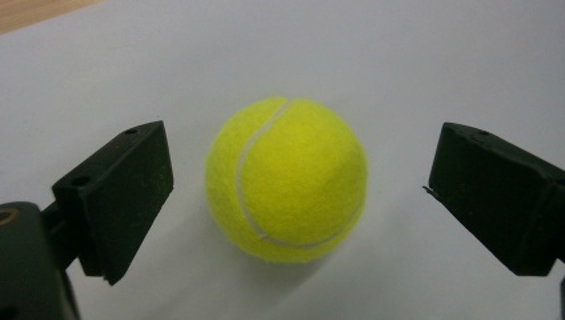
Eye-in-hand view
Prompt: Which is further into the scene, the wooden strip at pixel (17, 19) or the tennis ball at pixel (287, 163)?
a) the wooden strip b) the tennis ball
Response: a) the wooden strip

